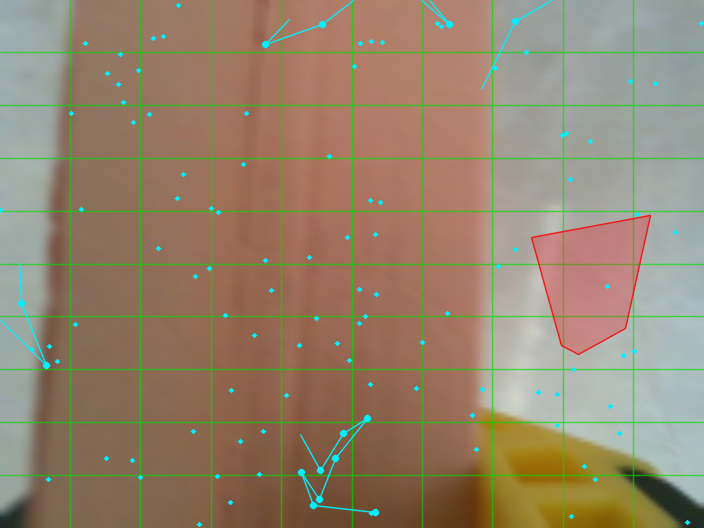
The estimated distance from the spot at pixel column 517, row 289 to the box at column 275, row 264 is 13.7 centimeters.
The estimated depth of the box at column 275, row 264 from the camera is 6.3 centimeters.
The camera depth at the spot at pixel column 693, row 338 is 17.5 centimeters.
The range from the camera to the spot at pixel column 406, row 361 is 6.3 centimeters.
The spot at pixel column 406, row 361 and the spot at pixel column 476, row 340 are 1.1 centimeters apart.
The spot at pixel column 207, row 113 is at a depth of 6.2 centimeters.
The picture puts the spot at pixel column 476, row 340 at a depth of 6.5 centimeters.
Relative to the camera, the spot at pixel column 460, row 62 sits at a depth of 6.9 centimeters.
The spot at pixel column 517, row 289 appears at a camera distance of 17.4 centimeters.
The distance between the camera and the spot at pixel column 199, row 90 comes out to 6.2 centimeters.
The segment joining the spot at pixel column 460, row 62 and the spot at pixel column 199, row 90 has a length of 4.1 centimeters.
